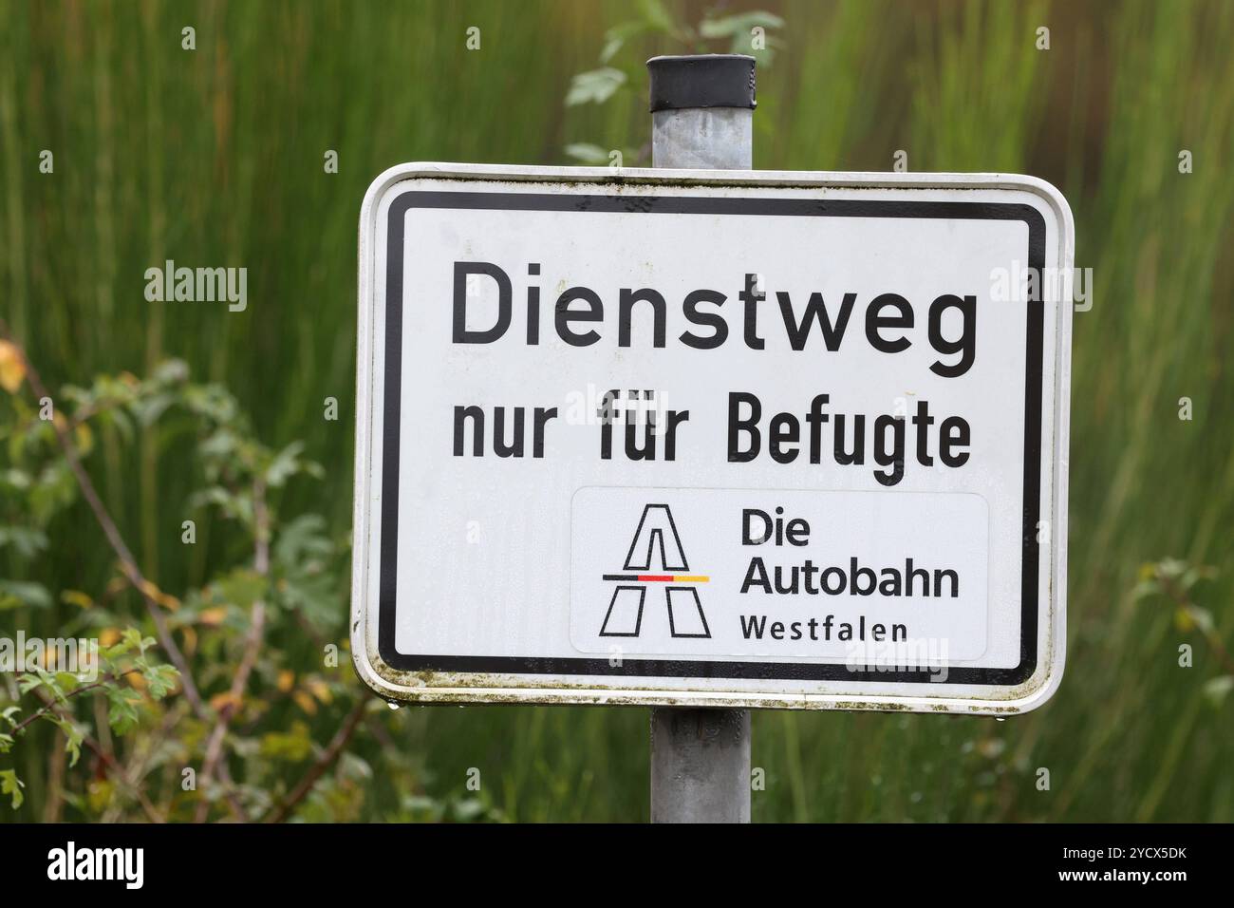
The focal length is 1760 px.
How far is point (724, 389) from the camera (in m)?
1.064
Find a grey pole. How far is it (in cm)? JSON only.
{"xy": [702, 141], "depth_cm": 106.6}
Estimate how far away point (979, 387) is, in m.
1.065
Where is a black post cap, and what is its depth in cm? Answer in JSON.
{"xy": [702, 82], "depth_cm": 105.9}
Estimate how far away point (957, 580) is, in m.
1.055
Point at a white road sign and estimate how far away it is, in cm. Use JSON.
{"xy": [712, 436], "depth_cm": 106.0}
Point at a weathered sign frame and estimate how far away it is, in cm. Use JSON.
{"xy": [592, 682], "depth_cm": 104.9}
